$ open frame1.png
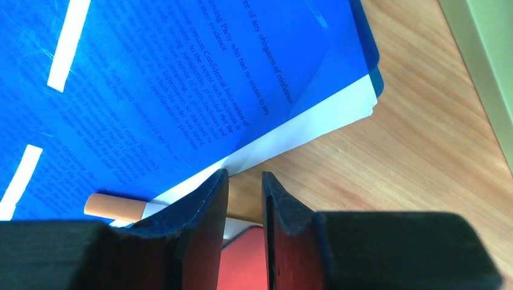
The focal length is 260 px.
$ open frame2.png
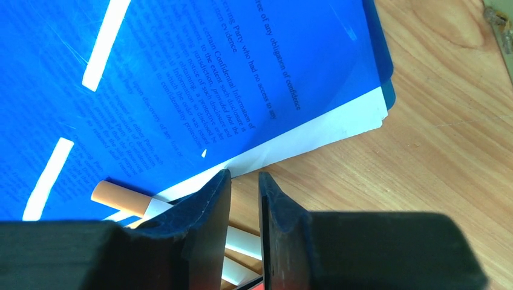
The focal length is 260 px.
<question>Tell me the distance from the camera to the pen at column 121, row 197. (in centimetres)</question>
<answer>15.2</answer>
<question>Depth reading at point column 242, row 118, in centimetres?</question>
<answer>13.5</answer>
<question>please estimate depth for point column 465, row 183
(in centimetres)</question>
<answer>15.2</answer>
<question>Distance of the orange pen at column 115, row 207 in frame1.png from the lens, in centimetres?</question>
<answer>15.3</answer>
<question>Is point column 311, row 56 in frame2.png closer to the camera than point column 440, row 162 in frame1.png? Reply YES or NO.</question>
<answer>YES</answer>
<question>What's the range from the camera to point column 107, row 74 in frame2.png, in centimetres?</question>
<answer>12.8</answer>
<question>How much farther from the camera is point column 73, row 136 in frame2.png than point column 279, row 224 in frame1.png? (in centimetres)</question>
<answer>6.9</answer>
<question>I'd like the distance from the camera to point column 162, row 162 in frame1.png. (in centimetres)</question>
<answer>14.9</answer>
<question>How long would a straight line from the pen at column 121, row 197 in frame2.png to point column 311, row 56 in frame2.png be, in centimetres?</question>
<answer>13.1</answer>
